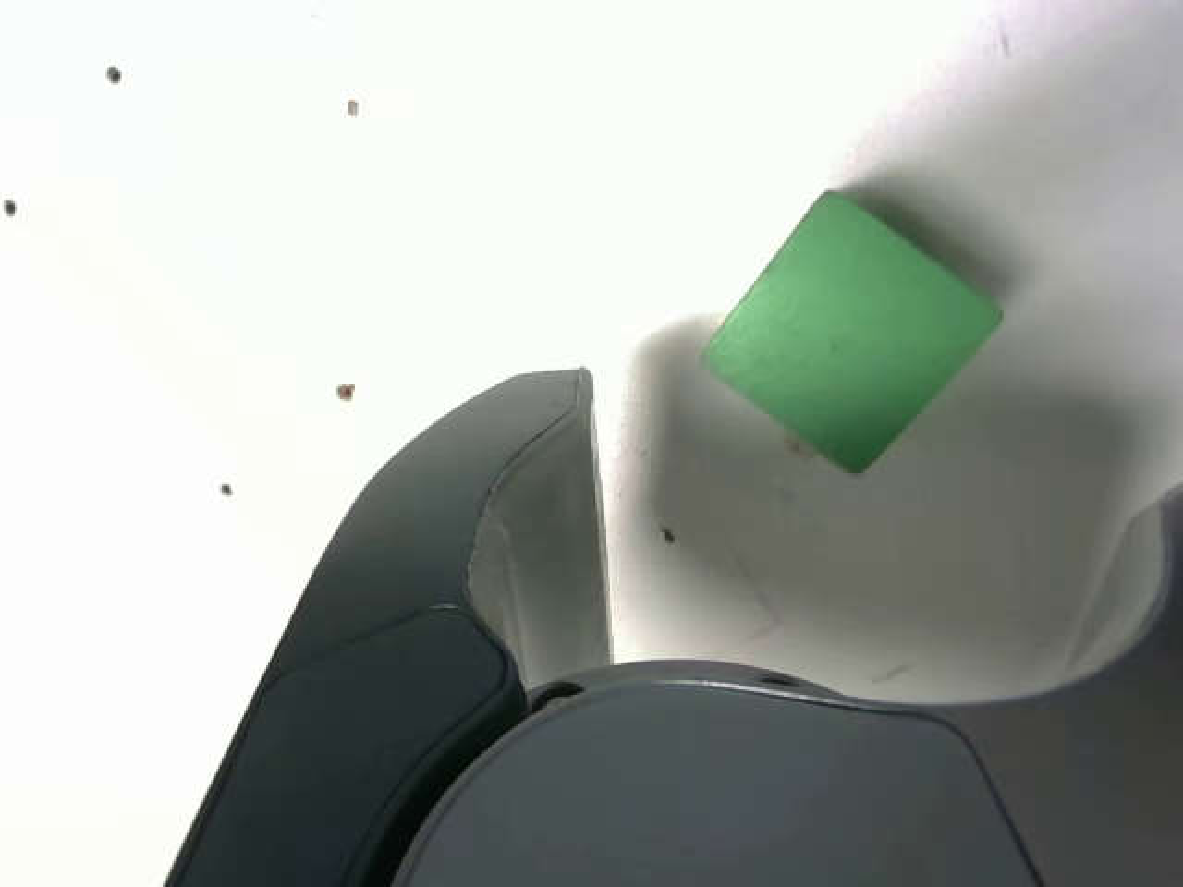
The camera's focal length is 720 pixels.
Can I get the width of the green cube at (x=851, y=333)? About 4.1 cm
